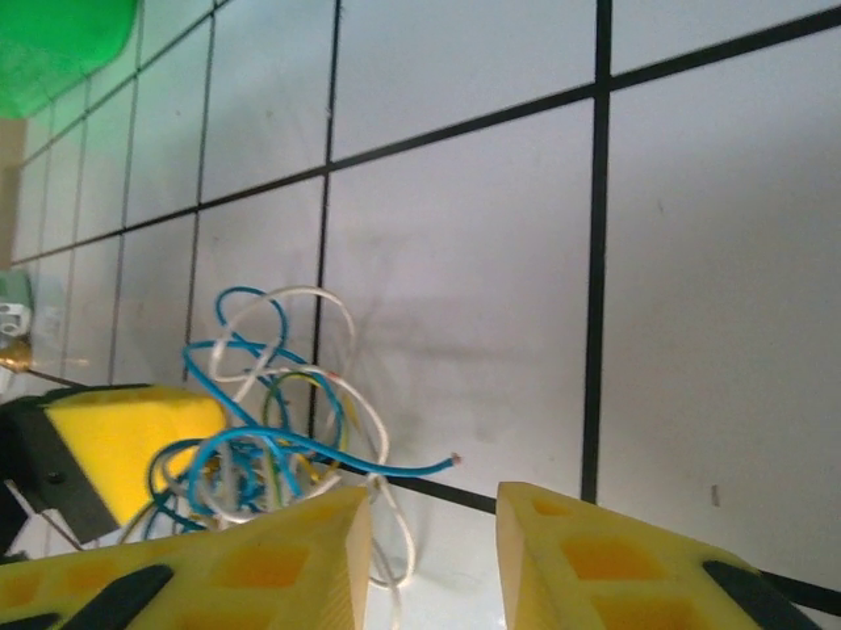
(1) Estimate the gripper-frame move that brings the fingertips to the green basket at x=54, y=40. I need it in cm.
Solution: Left: 22 cm, up: 9 cm, forward: 28 cm.
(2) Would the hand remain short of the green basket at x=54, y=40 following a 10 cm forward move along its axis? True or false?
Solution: True.
